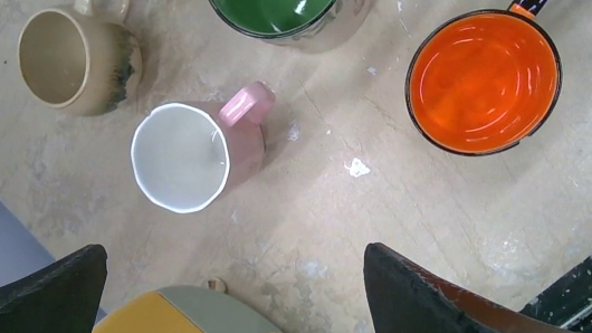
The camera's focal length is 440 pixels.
Question: Should a hand pushing the pink cup at 193,150 toward the gripper rest on its right side, camera's view?
Answer: No.

Question: Is the orange mug at 484,77 the wrong answer to 'which is more to the left in this image, the orange mug at 484,77 or the pink cup at 193,150?'
Answer: Yes.

Question: Which way should the camera pan to push the orange mug at 484,77 out of the frame as quickly as possible: right or left?
Answer: Left.

